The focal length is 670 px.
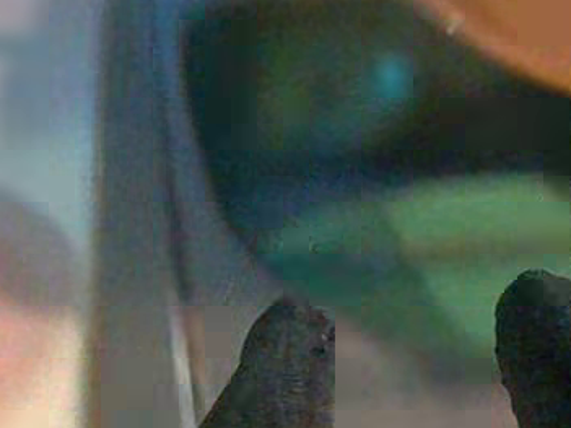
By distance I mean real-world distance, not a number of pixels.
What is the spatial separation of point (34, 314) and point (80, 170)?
0.07 m

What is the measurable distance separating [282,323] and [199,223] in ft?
0.39

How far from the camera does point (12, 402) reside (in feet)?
0.49

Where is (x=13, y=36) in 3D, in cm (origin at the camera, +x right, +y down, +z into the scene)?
(-11.8, -7.7, 31.4)

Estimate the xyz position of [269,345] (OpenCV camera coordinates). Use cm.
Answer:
(-0.2, 1.7, 8.6)

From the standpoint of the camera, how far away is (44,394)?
5.97 inches

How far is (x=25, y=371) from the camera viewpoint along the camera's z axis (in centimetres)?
15.7

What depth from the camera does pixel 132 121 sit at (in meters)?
0.26

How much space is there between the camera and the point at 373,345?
6.68 inches

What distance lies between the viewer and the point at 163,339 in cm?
16.4

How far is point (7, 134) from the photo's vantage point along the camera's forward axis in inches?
9.65

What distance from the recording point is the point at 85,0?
0.36 meters

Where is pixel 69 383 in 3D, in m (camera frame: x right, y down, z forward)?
(-0.049, 0.039, 0.154)

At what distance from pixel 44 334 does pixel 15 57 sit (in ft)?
0.56

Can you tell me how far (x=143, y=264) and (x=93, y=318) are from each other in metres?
0.02

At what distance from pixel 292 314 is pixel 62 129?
0.595 feet

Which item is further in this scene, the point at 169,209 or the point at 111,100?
the point at 111,100

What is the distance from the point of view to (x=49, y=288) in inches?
7.07
